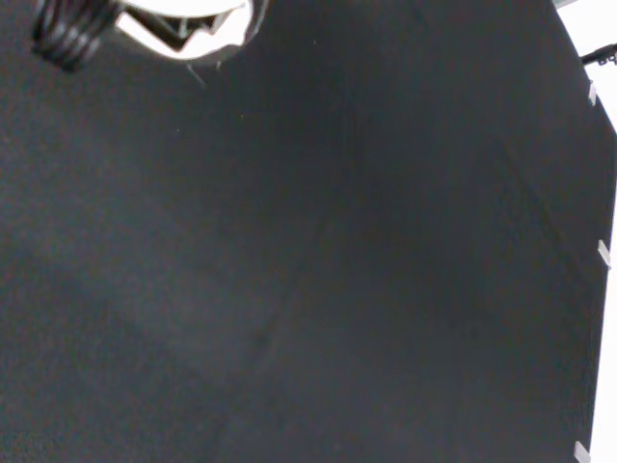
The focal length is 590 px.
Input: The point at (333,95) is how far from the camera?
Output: 17.9 in, roughly.
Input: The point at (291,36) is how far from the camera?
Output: 17.0 in, roughly.
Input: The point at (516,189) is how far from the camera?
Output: 26.6 in, roughly.
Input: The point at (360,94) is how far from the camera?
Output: 19.0 in, roughly.
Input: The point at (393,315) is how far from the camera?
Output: 18.4 in, roughly.
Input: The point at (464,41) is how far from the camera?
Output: 25.2 in, roughly.
